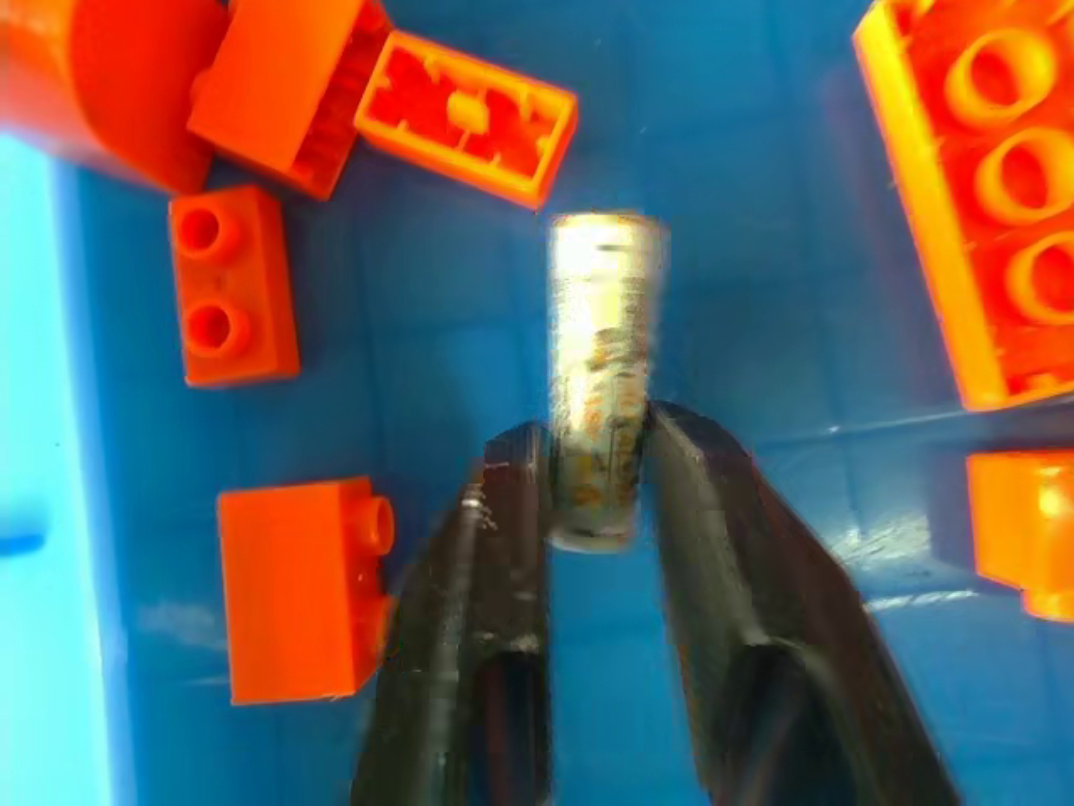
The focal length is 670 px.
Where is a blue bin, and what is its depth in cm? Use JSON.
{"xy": [729, 126], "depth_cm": 11.9}
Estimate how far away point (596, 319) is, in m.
0.10
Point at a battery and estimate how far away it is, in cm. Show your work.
Position in the image: (606, 272)
Opposite edges: (597, 551), (608, 214)
Apparent size = √((608 − 597)² + (551 − 214)²) = 337 px
Physical size ≈ 5.1 cm
Distance = focal length × physical size ÷ apparent size = 670 × 5.1 ÷ 337 = 10.1 cm
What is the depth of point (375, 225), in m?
0.12
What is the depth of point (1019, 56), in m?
0.10
